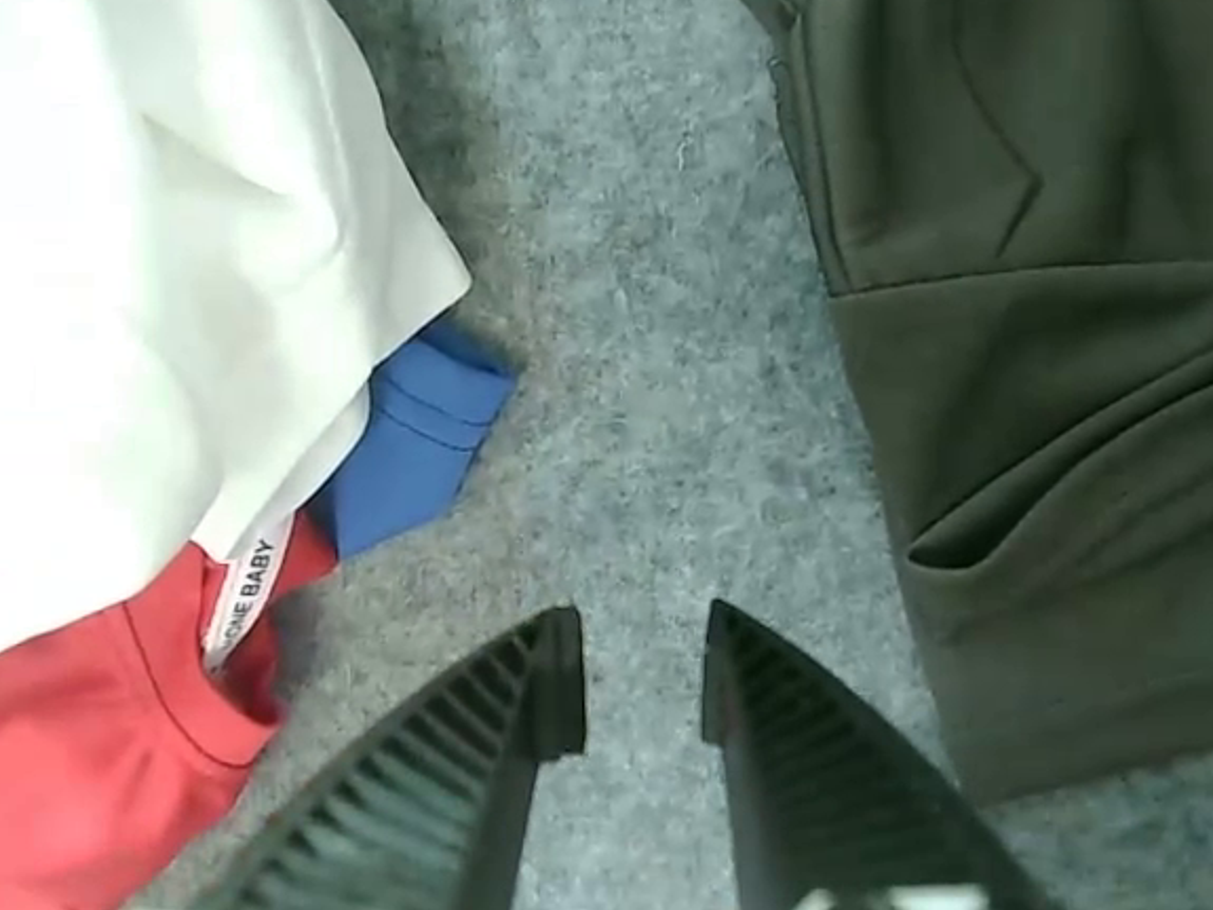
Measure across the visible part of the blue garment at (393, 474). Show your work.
Real size ≈ 5.5 cm
Endpoints: (351, 556), (468, 333)
Apparent size = √((468 - 351)² + (556 - 333)²) = 252 px
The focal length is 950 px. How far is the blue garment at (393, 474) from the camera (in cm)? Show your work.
Distance = focal length · real size / apparent size = 950 · 5.5 / 252 = 20.7 cm
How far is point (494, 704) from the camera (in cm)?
11.2
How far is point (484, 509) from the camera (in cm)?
20.8
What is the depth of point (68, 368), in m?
0.131
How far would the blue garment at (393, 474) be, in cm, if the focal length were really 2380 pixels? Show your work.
Distance = focal length · real size / apparent size = 2380 · 5.5 / 252 = 51.9 cm
